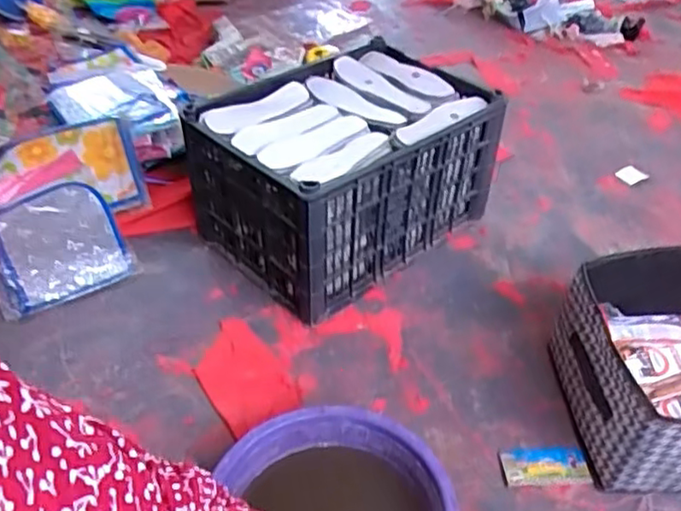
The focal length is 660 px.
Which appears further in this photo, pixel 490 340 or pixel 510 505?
pixel 490 340

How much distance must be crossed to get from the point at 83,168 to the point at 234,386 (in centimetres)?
62.0

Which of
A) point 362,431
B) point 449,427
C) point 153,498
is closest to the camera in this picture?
point 153,498

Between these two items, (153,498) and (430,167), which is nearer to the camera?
(153,498)

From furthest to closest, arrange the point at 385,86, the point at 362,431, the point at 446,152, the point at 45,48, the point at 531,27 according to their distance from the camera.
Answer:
the point at 531,27 > the point at 45,48 > the point at 385,86 > the point at 446,152 > the point at 362,431

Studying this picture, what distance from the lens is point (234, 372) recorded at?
3.482 ft

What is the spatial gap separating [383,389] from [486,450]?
190 millimetres

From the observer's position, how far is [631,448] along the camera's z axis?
82.6 cm

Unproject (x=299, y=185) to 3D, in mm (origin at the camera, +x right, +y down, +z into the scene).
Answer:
(-60, -102, 968)

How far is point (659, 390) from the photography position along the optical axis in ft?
3.10

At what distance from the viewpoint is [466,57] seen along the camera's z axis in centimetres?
202.4

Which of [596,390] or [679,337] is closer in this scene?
[596,390]

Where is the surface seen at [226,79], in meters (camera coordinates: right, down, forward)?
(-0.328, -0.508, 1.920)

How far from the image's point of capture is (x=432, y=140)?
1.09 m

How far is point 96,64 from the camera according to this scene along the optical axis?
5.761ft

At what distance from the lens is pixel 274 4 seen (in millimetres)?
2627

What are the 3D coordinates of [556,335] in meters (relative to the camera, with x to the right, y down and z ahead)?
(0.342, 0.126, 1.027)

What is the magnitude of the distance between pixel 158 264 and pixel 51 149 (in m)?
0.36

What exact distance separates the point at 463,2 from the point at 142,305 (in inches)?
60.54

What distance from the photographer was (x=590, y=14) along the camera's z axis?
6.659 feet

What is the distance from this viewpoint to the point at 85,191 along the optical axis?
1388 millimetres

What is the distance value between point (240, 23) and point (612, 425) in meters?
2.18

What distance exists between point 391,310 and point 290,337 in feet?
0.61
